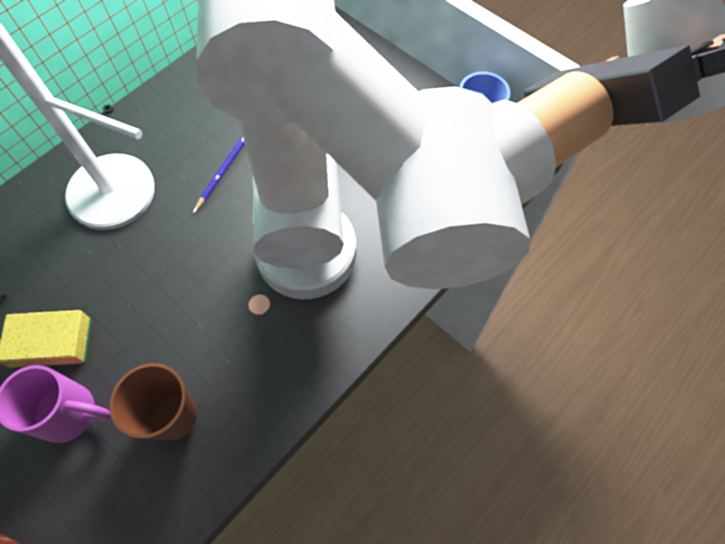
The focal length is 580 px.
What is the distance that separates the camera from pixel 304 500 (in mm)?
1437

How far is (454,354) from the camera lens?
1.592 metres

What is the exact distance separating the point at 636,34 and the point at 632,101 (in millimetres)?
99

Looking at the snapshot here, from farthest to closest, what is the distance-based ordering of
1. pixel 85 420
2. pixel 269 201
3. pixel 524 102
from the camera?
pixel 85 420 → pixel 269 201 → pixel 524 102

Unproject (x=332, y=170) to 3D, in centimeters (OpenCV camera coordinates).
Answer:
(-3.3, -11.1, 62.8)

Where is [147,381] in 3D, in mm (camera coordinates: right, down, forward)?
(-229, 116, 615)

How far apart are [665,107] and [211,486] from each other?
555mm

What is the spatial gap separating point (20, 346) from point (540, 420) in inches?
49.16

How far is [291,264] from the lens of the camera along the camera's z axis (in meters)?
0.644

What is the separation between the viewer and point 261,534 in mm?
1405

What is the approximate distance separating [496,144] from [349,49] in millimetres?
114

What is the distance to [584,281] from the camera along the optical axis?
168.0 cm

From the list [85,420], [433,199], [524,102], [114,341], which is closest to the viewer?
[433,199]

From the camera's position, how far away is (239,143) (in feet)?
2.636

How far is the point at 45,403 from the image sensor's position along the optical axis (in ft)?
2.161

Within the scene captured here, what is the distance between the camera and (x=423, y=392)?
154.8cm

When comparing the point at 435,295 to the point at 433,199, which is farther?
the point at 435,295

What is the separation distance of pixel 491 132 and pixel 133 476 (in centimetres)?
52.1

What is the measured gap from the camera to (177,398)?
0.659 meters

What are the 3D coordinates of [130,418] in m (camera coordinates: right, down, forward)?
(-0.242, 0.152, 0.600)

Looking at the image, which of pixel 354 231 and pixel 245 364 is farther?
pixel 354 231

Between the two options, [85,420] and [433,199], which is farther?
[85,420]

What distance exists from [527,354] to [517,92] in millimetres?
971
